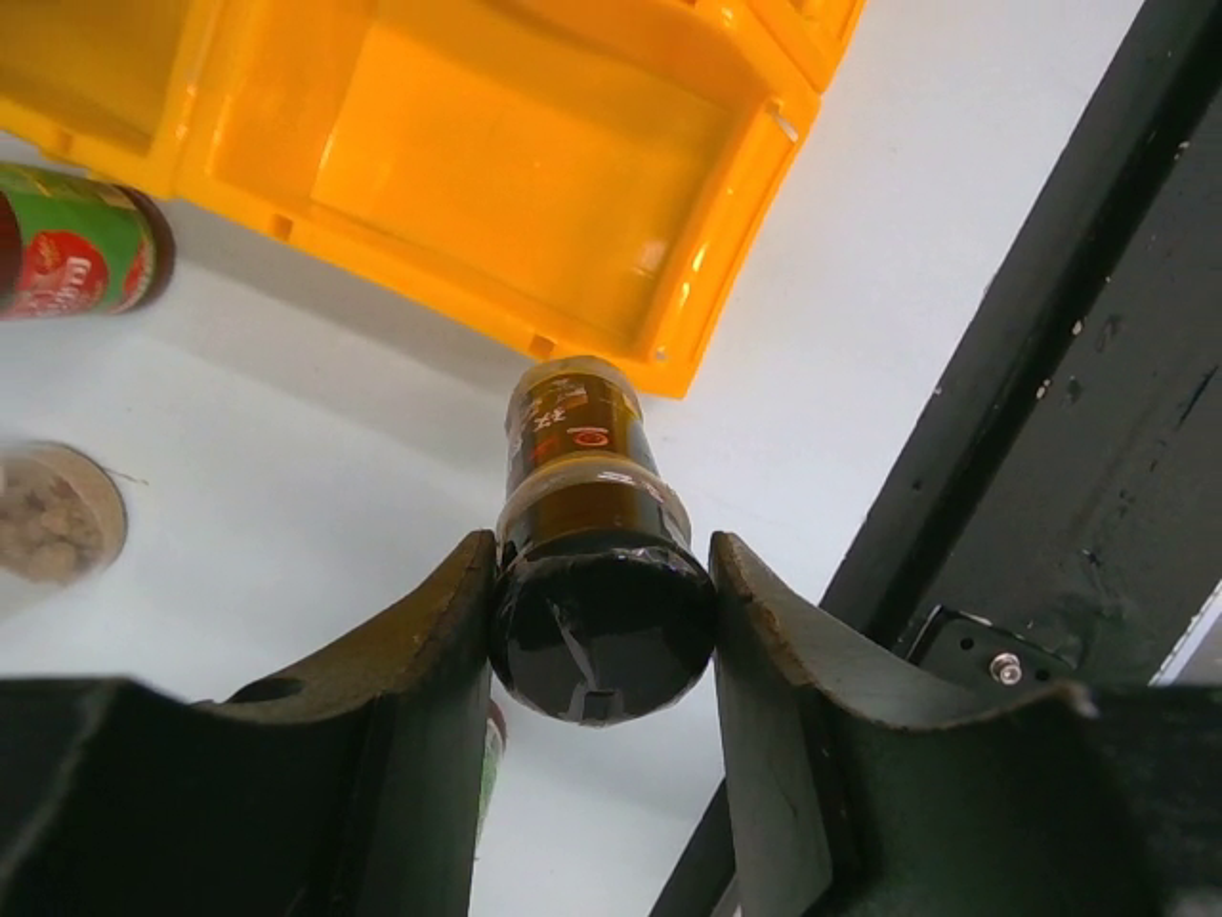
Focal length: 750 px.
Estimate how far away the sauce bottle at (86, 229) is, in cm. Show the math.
Physical size ~ 4.7 cm
Opposite edges: (86, 180), (86, 312)
Apparent size = 312 - 180 = 132 px
Distance from the camera = focal length * physical size / apparent size = 750 * 4.7 / 132 = 26.7 cm
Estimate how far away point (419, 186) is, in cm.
29.8
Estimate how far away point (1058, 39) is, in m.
0.287
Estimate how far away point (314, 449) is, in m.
0.327
